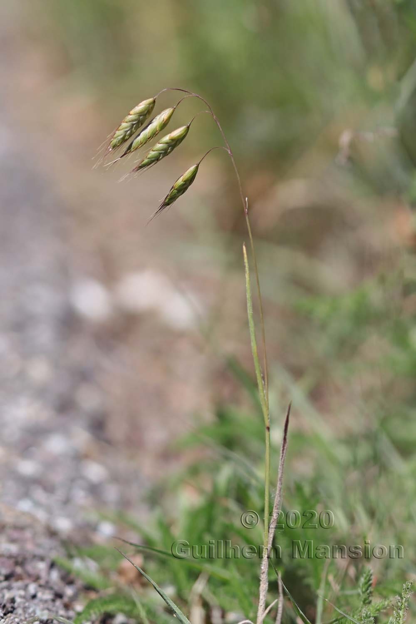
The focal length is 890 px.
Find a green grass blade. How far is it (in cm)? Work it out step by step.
Location: (184, 561)
Endpoints: (117, 538), (229, 576)
Span in pixels = √((229 - 117)² + (576 - 538)²) = 118 px
True span ≈ 3.4 cm
Distance = focal length · true span / span in pixels = 890 · 3.4 / 118 = 25.6 cm
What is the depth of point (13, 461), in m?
0.313
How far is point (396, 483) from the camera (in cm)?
30.8
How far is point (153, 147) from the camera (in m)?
0.226
